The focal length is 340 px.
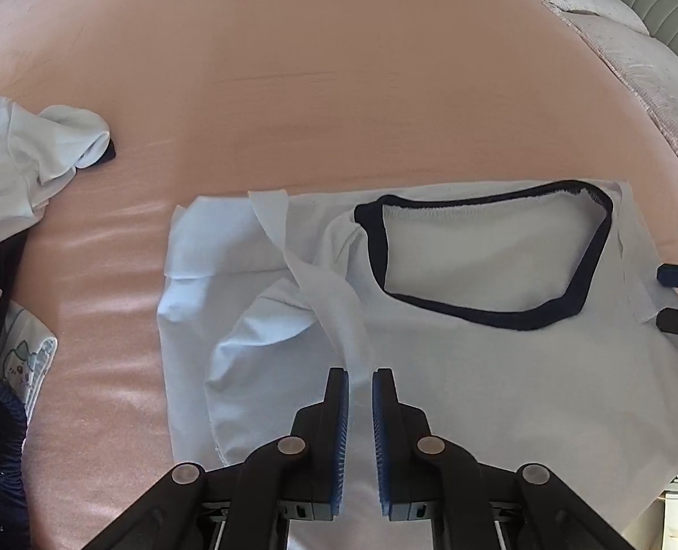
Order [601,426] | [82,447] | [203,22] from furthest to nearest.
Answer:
[203,22], [601,426], [82,447]

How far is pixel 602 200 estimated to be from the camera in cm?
18.6

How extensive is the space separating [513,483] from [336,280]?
3.96 inches

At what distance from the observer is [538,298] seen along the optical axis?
0.541 feet

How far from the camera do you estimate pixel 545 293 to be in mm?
166

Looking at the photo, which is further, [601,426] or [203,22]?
[203,22]

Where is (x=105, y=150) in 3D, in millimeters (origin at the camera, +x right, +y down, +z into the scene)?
(-147, -79, 170)

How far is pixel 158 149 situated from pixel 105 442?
166 millimetres

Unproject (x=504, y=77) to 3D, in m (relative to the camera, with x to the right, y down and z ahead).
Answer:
(0.156, -0.193, 0.263)

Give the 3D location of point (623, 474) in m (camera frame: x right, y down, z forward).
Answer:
(0.180, 0.127, 0.134)

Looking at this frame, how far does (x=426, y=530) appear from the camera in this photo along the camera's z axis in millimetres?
119

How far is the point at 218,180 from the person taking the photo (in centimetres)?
17.8

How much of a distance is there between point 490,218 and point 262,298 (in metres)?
0.13

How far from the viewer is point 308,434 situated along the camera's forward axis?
81 mm

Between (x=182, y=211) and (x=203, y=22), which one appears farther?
(x=203, y=22)

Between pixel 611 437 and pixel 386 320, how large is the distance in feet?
0.52

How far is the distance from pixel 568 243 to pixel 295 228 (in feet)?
0.54

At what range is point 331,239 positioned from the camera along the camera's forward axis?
6.25 inches

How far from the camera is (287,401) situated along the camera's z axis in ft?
0.42

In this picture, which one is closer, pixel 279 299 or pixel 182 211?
pixel 279 299

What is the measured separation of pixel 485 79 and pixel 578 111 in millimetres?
128

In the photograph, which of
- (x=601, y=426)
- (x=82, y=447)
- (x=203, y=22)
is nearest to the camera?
(x=82, y=447)

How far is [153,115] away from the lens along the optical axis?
189 mm
